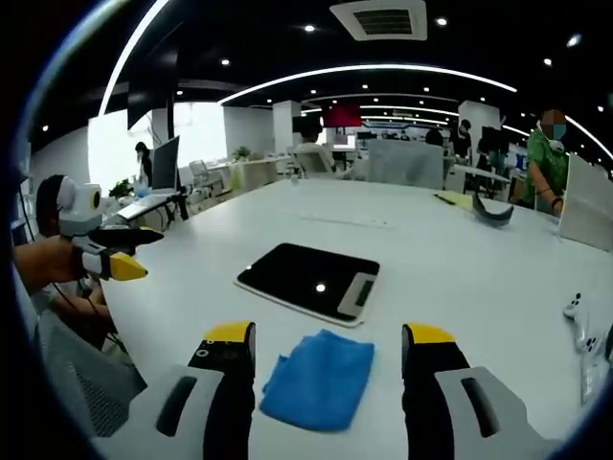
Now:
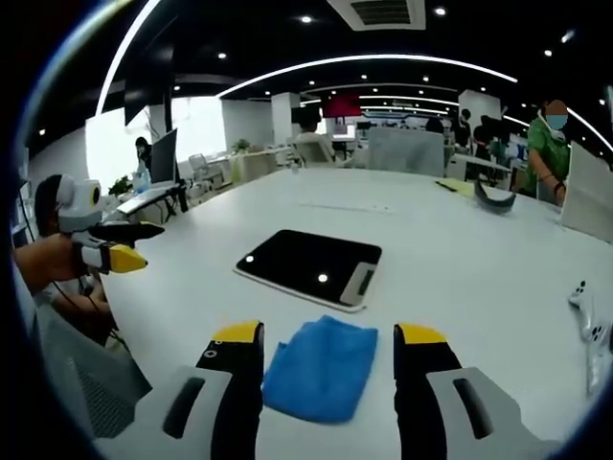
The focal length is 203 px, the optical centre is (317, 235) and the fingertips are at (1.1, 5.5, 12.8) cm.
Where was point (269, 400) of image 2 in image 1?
[269, 409]
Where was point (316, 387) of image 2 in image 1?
[315, 398]
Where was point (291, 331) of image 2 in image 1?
[291, 345]
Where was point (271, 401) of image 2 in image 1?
[271, 411]
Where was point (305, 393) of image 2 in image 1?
[304, 404]
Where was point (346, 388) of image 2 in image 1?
[343, 400]
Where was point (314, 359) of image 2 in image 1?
[313, 372]
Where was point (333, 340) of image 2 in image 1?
[332, 354]
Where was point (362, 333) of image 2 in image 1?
[359, 348]
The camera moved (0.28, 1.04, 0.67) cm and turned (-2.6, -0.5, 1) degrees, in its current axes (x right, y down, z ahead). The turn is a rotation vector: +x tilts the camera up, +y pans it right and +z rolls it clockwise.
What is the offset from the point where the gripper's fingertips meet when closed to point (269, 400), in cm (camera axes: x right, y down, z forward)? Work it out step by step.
Same point in image 1: (269, 409)
Lens distortion: too large to triangulate
Depth: about 13.8 cm
Right of the camera: about -4.5 cm
Down from the camera: about 15.4 cm
Offset = (right, down, depth) - fingertips = (-4.5, 15.4, 13.8) - (1.1, 5.5, 12.8) = (-5.6, 9.9, 1.0) cm
Between the fingers? no
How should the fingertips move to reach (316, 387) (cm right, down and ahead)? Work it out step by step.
Same point in image 1: (315, 398)
Lens distortion: too large to triangulate
Depth: about 14.8 cm
Right of the camera: about -0.1 cm
Down from the camera: about 14.1 cm
Offset = (right, down, depth) - fingertips = (-0.1, 14.1, 14.8) - (1.1, 5.5, 12.8) = (-1.2, 8.6, 2.0) cm
Between the fingers? no
